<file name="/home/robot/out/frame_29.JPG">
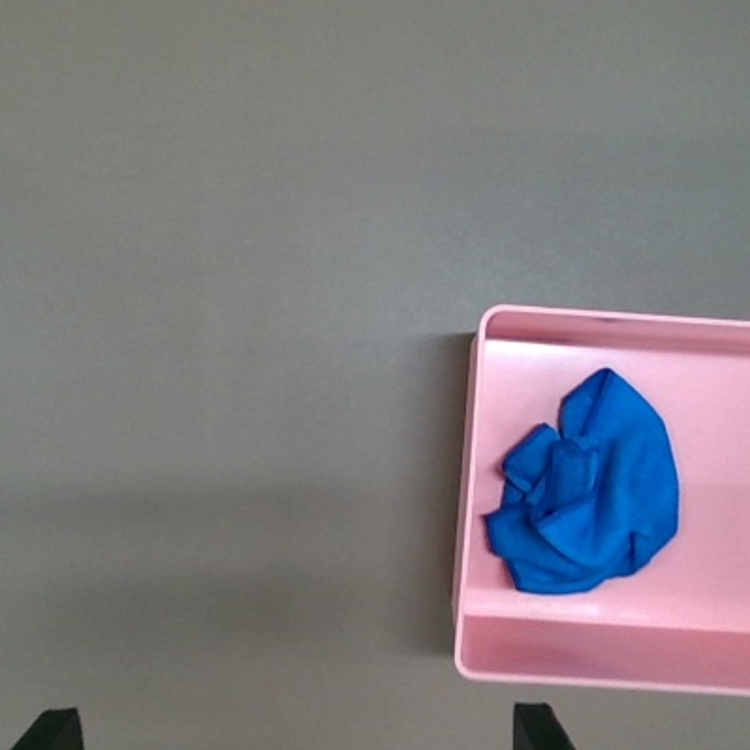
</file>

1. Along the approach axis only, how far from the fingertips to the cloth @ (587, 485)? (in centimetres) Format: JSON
{"estimate_cm": 36.2}
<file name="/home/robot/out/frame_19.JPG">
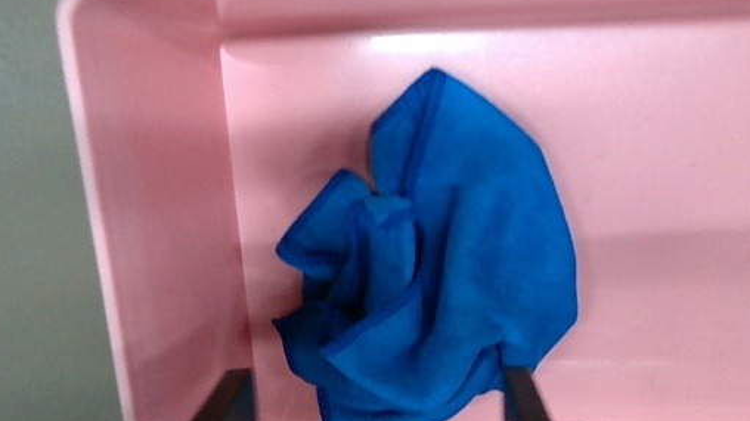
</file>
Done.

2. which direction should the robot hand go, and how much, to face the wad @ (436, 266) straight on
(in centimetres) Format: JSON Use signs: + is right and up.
{"right_cm": 2.1, "up_cm": 1.2}
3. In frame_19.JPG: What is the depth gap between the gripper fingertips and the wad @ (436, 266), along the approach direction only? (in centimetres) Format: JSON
{"estimate_cm": 9.1}
